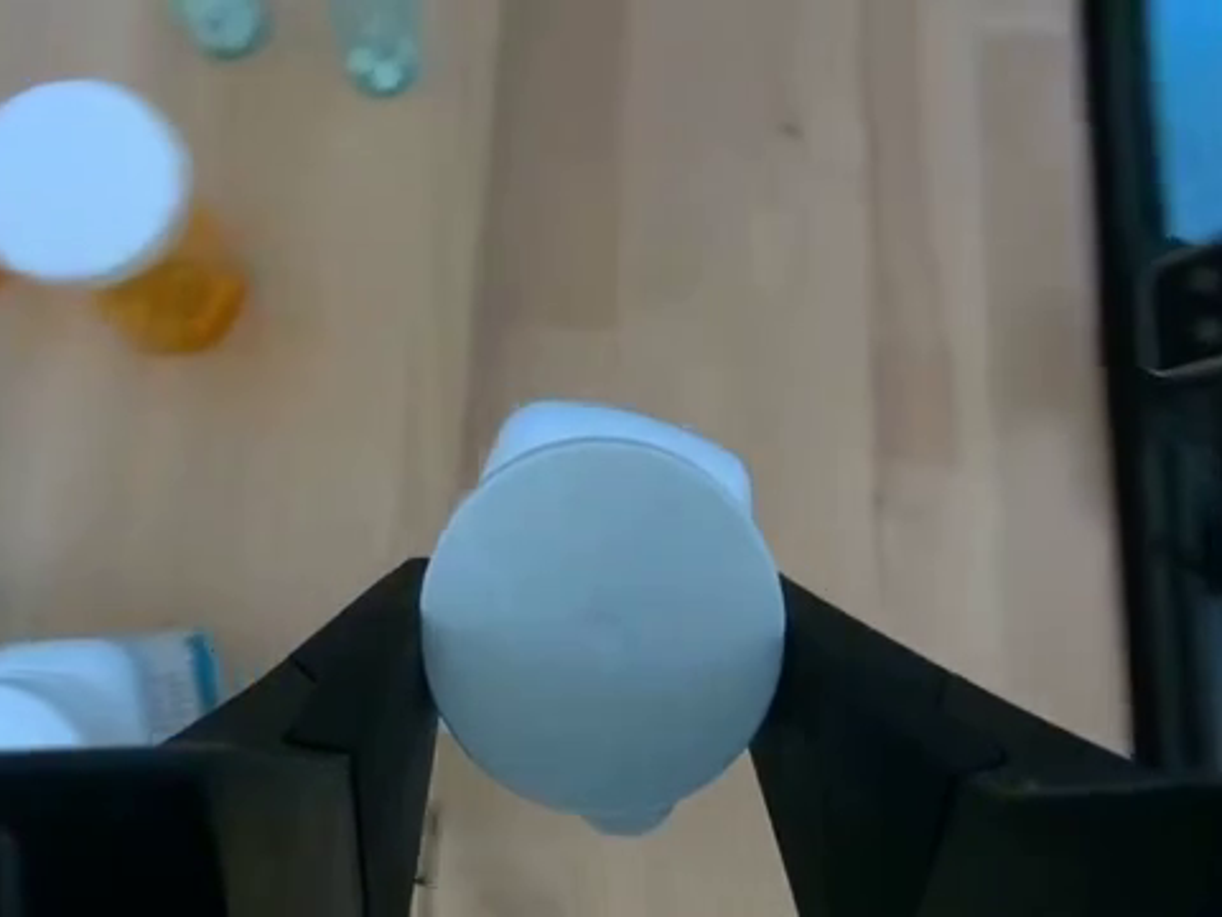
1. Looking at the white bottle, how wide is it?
The span of the white bottle from edge to edge is 1.5 inches.
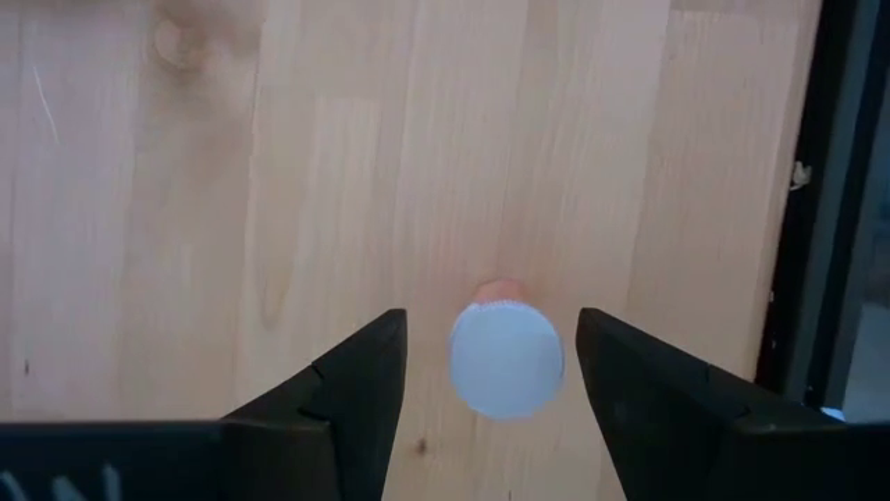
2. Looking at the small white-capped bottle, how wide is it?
The span of the small white-capped bottle from edge to edge is 1.0 inches.
